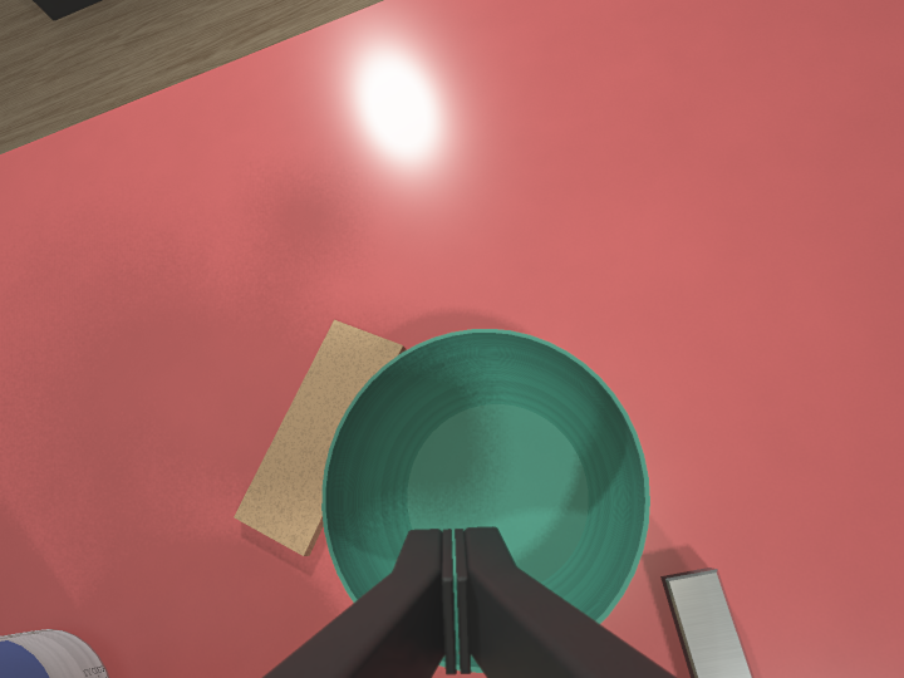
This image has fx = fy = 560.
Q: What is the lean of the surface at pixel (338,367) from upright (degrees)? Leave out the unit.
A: 90
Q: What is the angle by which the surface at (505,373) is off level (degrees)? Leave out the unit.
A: 62
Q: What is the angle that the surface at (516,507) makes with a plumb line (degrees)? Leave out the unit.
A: 90
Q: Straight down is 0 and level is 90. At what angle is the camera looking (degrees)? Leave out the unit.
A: 23
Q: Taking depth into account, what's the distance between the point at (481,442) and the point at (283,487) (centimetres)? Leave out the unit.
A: 7.7
